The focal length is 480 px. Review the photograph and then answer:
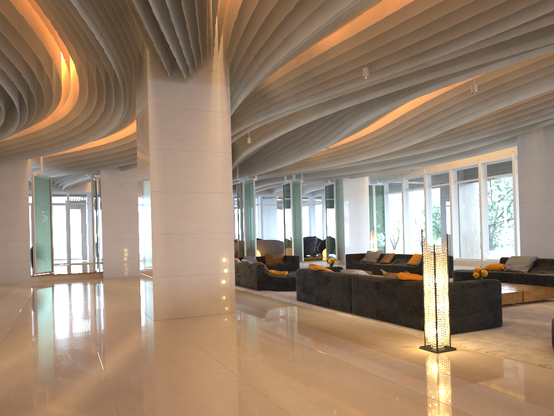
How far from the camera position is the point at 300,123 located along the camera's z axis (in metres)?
10.2

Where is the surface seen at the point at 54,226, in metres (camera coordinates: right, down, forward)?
(-10.12, 0.87, 22.26)

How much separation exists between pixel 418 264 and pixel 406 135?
3349 mm

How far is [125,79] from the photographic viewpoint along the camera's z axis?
756cm

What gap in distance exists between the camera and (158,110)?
23.6 ft

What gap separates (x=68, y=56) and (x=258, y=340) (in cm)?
592

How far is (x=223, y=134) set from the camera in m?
7.58

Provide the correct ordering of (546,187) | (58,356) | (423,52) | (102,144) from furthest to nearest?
(102,144) > (546,187) > (423,52) > (58,356)

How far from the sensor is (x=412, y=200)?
19.7 metres

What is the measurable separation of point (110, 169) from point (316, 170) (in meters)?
6.98

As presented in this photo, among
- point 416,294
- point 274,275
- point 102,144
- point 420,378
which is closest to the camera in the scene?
point 420,378

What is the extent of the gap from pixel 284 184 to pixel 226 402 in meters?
16.6

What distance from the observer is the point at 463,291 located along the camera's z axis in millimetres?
5299

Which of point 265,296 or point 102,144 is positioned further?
point 102,144

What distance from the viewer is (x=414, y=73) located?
7553 millimetres

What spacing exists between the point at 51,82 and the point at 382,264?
9.18m

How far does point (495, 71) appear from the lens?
8.38 metres

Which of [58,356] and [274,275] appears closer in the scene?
[58,356]

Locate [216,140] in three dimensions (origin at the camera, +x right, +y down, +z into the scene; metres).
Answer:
(-0.93, -1.04, 7.53)

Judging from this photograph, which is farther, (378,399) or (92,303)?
(92,303)

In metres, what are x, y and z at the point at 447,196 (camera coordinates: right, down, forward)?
(6.38, -0.44, 17.87)

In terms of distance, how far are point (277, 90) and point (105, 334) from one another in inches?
202

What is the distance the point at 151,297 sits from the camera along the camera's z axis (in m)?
7.08
